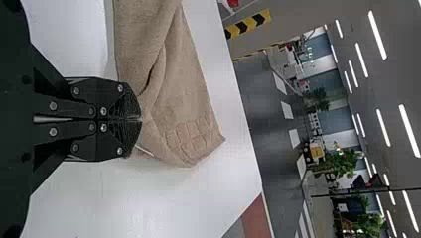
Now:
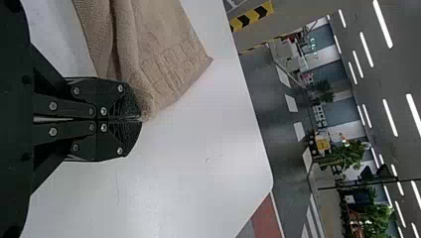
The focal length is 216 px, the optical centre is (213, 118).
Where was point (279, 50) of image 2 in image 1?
[276, 57]
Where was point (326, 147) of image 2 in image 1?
[320, 154]
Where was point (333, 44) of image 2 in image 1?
[329, 53]
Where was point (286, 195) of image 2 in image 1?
[279, 202]
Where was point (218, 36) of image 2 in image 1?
[212, 41]
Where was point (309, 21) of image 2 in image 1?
[306, 30]
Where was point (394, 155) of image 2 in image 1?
[387, 164]
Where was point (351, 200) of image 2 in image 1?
[344, 209]
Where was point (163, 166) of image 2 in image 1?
[149, 165]
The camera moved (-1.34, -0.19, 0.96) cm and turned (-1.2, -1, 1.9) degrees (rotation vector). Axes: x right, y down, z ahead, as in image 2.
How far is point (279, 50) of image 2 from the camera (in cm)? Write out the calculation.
Same point in image 1: (276, 57)
Lens distortion: small
Without the rotation = (276, 57) rotated by (1.2, 1, -1.9) degrees = (278, 50)
Shift in x = 278 - 279 = -1 px, too small to triangulate
Depth: about 685.9 cm
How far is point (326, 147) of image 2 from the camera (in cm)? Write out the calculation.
Same point in image 1: (320, 154)
Lens distortion: small
Without the rotation = (320, 154) rotated by (1.2, 1, -1.9) degrees = (325, 146)
Shift in x = 325 - 326 = -1 px, too small to triangulate
Depth: about 792.4 cm
